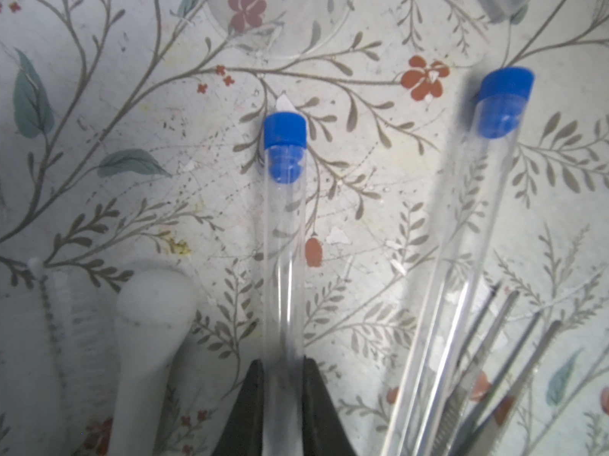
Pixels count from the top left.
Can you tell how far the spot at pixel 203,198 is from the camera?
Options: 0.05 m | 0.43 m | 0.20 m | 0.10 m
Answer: 0.10 m
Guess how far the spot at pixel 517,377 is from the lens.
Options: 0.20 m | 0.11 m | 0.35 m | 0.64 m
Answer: 0.11 m
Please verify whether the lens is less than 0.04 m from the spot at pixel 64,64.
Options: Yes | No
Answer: No
